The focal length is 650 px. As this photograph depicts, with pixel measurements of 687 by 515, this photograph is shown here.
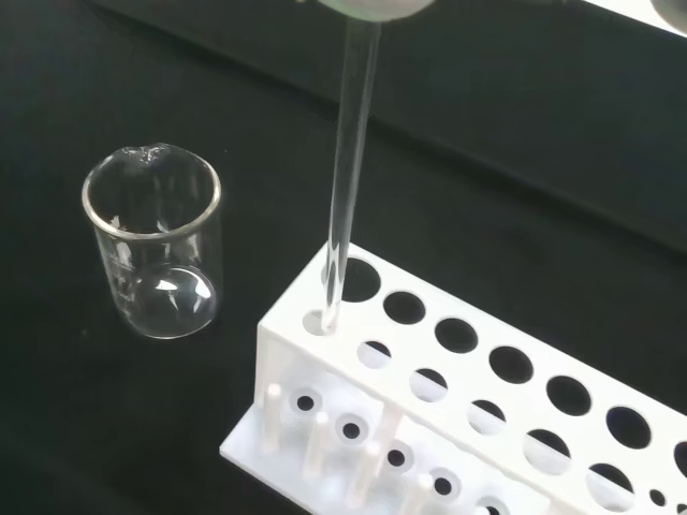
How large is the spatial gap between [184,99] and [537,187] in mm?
299

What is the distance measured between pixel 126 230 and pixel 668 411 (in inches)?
11.84

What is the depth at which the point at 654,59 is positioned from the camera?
68.2cm

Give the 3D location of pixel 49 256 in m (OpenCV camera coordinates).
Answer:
(-0.192, -0.001, 0.428)

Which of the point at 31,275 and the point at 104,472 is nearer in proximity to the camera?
the point at 104,472

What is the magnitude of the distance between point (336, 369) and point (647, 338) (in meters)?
0.252

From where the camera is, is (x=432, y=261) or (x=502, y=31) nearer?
(x=432, y=261)

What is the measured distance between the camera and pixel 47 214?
0.451m

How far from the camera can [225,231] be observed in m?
0.461

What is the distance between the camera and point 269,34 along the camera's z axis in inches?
24.60

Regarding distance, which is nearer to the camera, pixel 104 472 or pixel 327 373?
pixel 104 472

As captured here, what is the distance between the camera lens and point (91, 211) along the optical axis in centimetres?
32.9

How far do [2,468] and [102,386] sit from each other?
6.3cm

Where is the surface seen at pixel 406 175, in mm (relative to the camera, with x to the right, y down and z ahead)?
(48, -66, 522)

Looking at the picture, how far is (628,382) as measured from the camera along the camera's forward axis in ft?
1.383

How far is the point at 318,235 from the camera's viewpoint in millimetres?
469

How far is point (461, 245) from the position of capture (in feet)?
1.575

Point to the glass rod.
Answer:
[346, 182]
